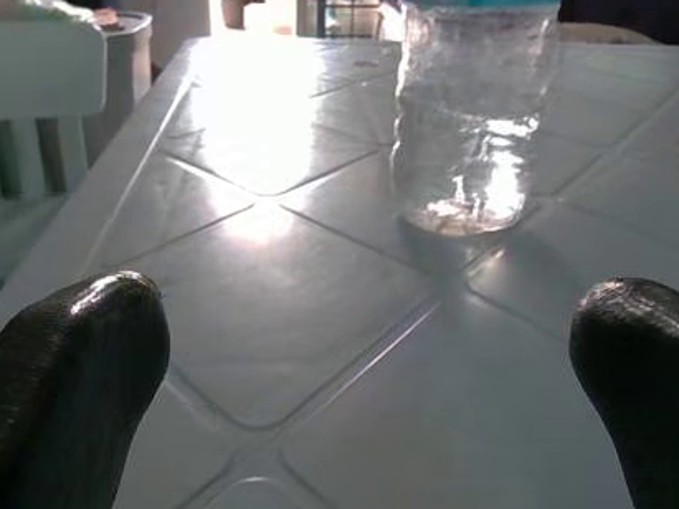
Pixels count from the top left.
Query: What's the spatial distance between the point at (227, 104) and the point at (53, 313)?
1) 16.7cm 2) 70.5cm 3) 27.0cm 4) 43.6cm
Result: 4
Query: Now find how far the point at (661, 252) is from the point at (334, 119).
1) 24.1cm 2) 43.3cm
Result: 1
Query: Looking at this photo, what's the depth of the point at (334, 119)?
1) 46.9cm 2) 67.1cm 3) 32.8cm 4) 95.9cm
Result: 1
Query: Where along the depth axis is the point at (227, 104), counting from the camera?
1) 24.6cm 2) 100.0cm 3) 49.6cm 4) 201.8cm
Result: 3
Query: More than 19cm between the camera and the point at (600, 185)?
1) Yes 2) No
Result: 1
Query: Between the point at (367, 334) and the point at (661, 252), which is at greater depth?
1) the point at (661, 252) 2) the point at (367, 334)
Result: 1
